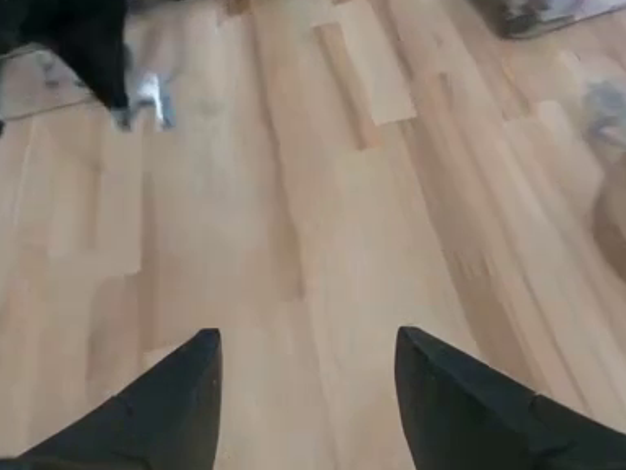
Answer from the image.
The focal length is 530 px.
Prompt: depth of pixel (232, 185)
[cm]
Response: 49.8 centimetres.

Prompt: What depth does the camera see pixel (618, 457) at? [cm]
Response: 6.0 centimetres.

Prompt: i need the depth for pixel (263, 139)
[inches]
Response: 20.7 inches.

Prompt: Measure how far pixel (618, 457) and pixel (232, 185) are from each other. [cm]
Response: 45.8 centimetres.

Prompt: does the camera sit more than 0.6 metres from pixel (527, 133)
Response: No.

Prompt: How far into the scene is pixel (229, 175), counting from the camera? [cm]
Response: 50.6 centimetres.

